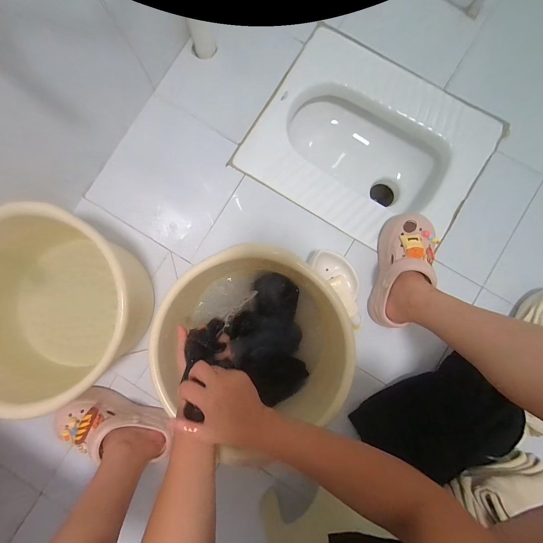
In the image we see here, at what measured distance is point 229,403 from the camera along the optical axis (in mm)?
325

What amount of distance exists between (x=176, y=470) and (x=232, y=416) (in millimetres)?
92

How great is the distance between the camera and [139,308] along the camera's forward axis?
565 millimetres

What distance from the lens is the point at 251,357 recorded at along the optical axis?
1.767 ft

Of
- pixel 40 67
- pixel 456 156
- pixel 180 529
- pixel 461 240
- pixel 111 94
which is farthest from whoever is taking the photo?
pixel 461 240

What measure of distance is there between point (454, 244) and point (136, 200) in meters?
0.86

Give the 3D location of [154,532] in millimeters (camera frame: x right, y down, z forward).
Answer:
(-128, 286, 280)

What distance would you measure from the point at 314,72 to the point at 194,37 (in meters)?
0.30

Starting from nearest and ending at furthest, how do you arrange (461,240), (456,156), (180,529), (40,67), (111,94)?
(180,529), (40,67), (111,94), (456,156), (461,240)

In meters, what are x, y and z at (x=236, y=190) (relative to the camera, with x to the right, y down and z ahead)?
(-0.083, -0.194, 0.614)

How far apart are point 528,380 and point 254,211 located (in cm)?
53.6

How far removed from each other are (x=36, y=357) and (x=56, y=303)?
112mm

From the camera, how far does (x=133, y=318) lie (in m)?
0.56

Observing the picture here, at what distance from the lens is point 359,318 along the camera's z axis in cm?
55.9

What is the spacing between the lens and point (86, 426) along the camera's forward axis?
1.663ft

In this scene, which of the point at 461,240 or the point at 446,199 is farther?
the point at 461,240

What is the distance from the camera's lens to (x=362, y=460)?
0.960ft

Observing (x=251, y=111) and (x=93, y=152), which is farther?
(x=251, y=111)

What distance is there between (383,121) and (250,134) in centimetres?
34.3

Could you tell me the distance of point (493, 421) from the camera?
49.9 centimetres

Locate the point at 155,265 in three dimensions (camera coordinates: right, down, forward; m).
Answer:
(-0.275, -0.014, 0.607)

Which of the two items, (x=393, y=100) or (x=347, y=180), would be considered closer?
(x=393, y=100)

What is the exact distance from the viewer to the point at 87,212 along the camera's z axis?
60.8 centimetres
